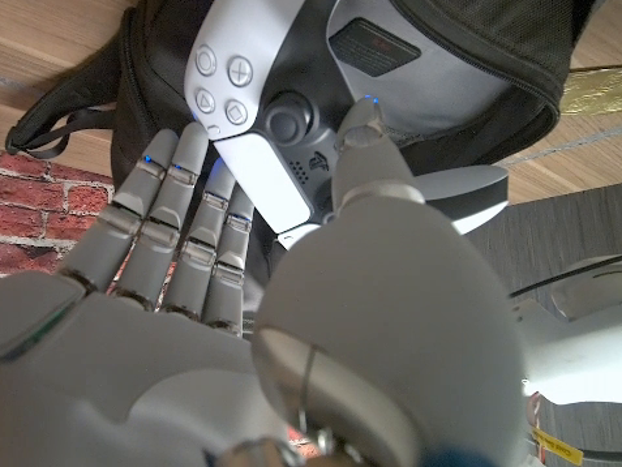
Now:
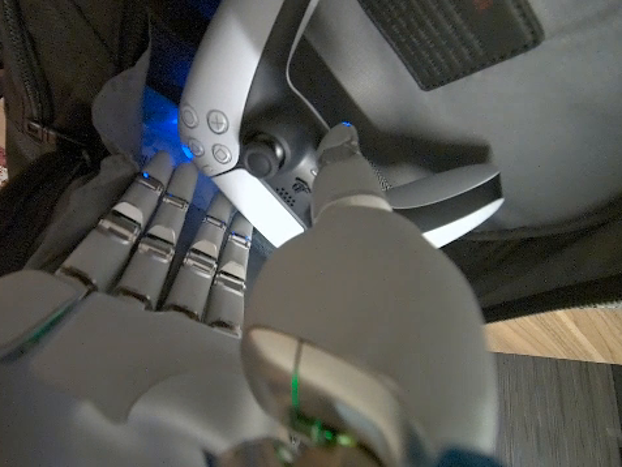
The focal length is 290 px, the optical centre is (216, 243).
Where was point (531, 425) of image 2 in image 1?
[554, 263]
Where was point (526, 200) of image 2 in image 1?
[451, 110]
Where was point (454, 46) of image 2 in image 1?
[382, 55]
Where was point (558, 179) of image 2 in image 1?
[462, 97]
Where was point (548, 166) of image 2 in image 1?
[454, 92]
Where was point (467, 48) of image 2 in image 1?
[388, 55]
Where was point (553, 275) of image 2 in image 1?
[471, 152]
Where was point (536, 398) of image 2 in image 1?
[558, 238]
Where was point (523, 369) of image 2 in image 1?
[544, 216]
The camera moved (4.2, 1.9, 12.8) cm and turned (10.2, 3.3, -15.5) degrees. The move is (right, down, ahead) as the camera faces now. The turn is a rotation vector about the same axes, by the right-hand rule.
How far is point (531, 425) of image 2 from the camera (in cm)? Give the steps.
Match in image 1: (554, 263)
Lens distortion: small, but non-square pixels can throw off triangulation
Depth by eye ≈ 126.8 cm
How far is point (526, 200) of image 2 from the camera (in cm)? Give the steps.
Match in image 1: (451, 110)
Lens distortion: small, but non-square pixels can throw off triangulation
Depth by eye ≈ 16.5 cm
